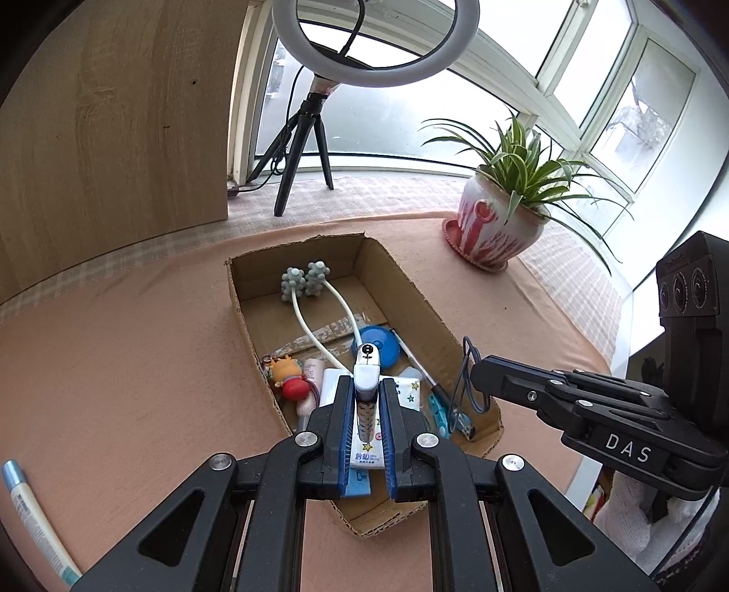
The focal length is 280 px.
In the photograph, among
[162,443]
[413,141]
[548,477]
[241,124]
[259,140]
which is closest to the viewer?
[162,443]

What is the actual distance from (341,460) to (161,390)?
0.740ft

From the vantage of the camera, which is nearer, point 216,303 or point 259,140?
point 216,303

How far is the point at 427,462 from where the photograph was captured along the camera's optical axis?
70mm

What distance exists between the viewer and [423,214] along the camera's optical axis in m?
0.528

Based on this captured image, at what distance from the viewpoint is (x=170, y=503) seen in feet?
0.142

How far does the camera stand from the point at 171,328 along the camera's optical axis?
0.239 m

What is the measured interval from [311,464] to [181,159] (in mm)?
373

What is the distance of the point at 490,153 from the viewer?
36.4cm

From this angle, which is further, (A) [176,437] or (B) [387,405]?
(A) [176,437]

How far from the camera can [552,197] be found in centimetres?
34.7

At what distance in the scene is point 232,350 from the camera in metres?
0.251

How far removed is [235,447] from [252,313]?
13.7 cm

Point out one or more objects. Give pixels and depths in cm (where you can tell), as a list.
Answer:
- white tube [36,514]
- cardboard box [255,318]: 27.4 cm
- lighter [367,378]: 11.0 cm

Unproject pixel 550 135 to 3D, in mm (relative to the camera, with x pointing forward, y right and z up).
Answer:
(803, 762, 729)

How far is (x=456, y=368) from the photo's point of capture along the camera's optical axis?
0.261 m

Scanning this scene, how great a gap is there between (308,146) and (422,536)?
2.147 feet

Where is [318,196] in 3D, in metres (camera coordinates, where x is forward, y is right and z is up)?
(0.469, -0.085, 0.206)
